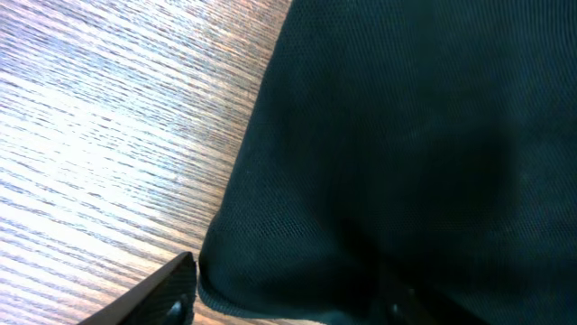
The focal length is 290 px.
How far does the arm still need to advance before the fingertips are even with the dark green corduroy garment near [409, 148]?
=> 1 centimetre
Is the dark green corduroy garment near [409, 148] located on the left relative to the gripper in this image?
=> nope
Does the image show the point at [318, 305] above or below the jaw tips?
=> below
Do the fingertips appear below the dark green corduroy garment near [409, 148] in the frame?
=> yep
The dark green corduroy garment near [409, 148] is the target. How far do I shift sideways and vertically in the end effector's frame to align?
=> right: 1.5 inches / up: 1.5 inches
